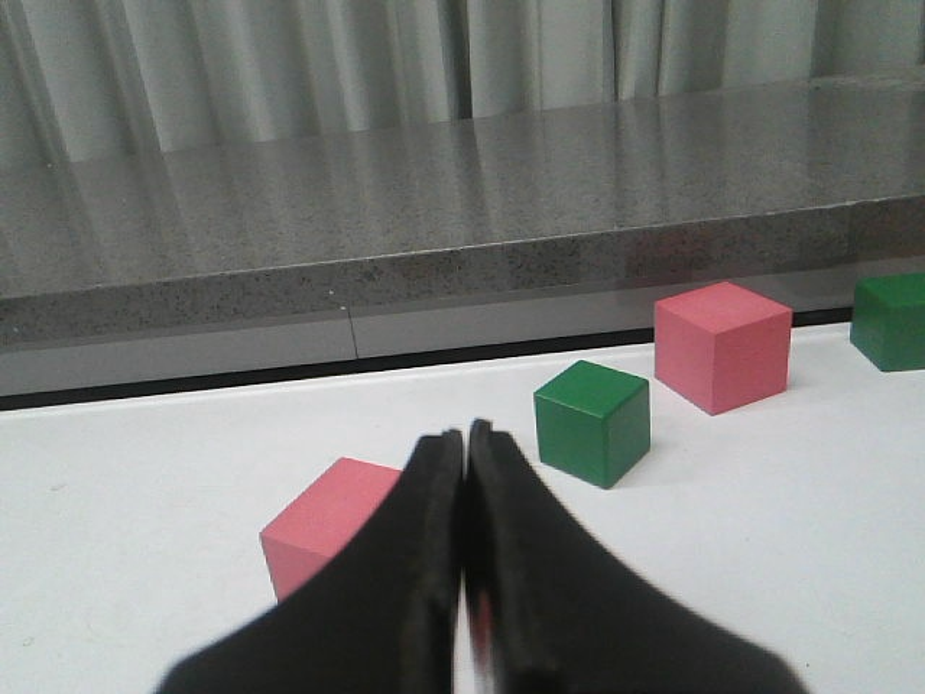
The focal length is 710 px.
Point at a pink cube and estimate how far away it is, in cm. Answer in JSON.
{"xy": [720, 333], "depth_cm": 43.4}
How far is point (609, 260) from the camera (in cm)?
52.5
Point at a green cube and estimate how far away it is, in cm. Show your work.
Pixel: (593, 408)
Endpoints: (535, 406), (649, 440)
Size in the image = sqrt((649 - 535)^2 + (440 - 406)^2) = 119 px
Physical size ≈ 7.1 cm
Distance = focal length * physical size / size in the image = 710 * 7.1 / 119 = 42.4 cm
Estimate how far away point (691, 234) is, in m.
0.515
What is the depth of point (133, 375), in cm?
57.2
